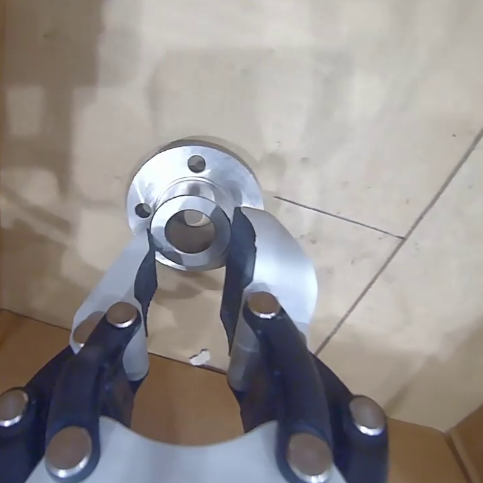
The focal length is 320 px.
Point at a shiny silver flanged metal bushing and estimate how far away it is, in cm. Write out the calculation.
Position in the image: (186, 191)
Edges: (139, 169), (230, 230)
Span in the image = sqrt((230 - 139)**2 + (230 - 169)**2) = 110 px
Physical span ~ 4.5 cm
Depth = focal length * physical span / span in the image = 320 * 4.5 / 110 = 13.1 cm
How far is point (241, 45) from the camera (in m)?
0.108
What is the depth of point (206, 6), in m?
0.103
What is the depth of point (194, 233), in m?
0.129
